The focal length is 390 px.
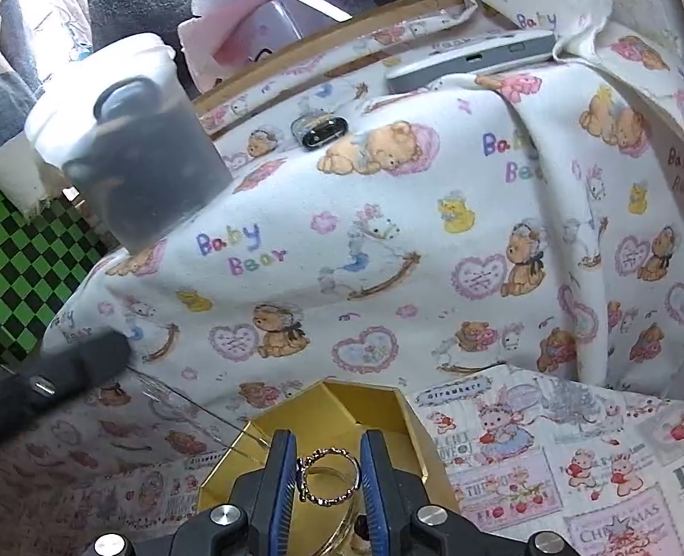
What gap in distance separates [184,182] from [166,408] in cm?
14.7

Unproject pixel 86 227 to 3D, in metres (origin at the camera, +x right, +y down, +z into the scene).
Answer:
(-0.212, -0.051, 0.271)

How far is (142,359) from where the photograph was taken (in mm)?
208

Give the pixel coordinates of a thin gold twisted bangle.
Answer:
(328, 474)

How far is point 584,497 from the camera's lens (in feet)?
0.417

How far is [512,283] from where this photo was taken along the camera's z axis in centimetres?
18.0

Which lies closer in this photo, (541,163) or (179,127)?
(541,163)

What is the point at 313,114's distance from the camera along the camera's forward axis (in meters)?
0.235

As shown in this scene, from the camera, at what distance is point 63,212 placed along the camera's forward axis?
0.250 meters

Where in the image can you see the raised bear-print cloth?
[390,245]

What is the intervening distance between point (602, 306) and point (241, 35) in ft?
1.123

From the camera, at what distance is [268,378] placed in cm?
21.7

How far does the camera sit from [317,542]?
6.06 inches

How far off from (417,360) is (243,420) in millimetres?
120

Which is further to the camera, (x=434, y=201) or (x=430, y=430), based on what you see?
(x=430, y=430)

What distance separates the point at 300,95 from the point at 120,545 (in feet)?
0.838

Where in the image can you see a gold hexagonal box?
[394, 414]

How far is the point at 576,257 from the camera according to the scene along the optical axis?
15.3cm

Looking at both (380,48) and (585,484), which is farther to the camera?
(380,48)

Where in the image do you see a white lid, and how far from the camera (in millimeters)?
[87,81], 139 millimeters

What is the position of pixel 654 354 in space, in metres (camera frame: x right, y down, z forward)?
(0.227, 0.043, 0.207)
